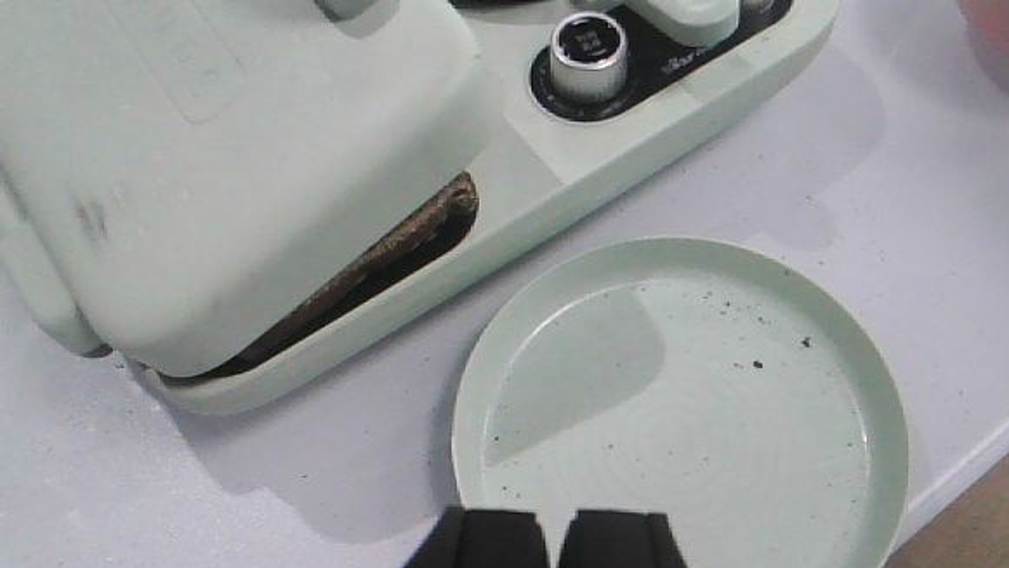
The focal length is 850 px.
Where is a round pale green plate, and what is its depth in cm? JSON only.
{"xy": [681, 377], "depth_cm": 37.6}
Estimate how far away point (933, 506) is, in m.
0.357
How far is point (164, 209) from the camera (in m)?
0.290
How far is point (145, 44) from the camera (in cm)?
30.9
